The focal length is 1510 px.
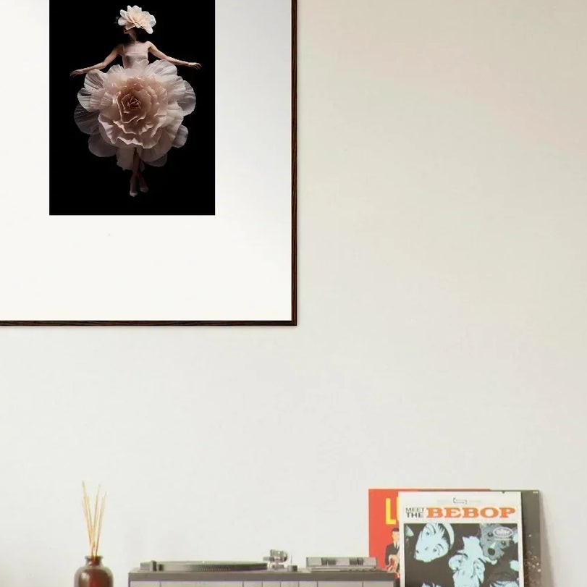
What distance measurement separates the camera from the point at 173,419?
3876 mm

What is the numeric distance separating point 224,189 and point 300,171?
0.68 ft

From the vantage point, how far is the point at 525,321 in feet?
13.0

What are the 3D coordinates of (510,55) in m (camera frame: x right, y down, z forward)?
(0.57, -0.62, 4.04)

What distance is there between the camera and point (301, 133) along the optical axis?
400cm

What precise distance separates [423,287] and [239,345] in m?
0.50

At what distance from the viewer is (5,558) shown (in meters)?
3.80

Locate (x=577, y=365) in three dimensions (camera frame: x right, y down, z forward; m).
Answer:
(0.74, 0.19, 3.95)

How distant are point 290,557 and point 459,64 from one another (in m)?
1.36

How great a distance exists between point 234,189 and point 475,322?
72 cm

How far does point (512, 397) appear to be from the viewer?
3.93m

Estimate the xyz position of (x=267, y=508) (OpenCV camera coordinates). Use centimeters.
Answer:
(-7, 55, 386)

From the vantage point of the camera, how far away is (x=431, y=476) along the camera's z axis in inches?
153

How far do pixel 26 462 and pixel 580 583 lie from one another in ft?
4.80

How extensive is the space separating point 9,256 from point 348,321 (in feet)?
2.95

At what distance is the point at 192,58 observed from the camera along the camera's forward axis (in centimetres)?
400

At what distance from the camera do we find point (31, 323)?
153 inches

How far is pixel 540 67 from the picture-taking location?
159 inches
